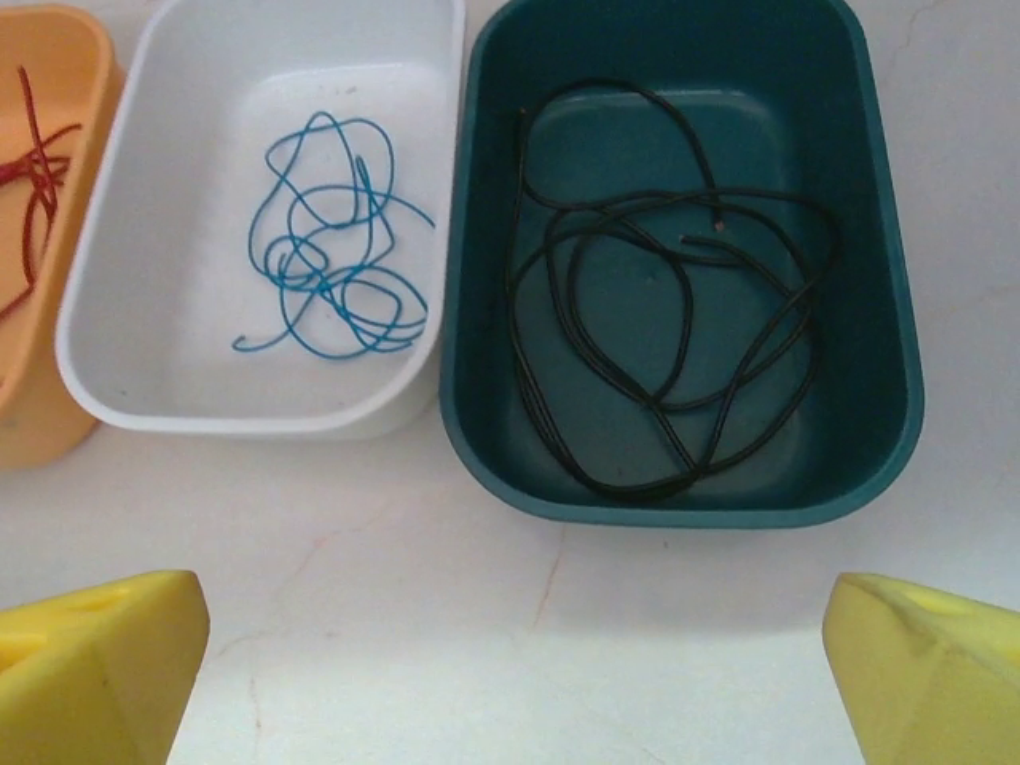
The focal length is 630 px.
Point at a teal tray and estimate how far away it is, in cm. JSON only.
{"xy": [770, 78], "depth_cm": 30.4}
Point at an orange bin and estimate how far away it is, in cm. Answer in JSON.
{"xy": [61, 47], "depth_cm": 34.0}
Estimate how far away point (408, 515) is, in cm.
27.7
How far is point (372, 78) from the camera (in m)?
0.356
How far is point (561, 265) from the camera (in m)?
0.304
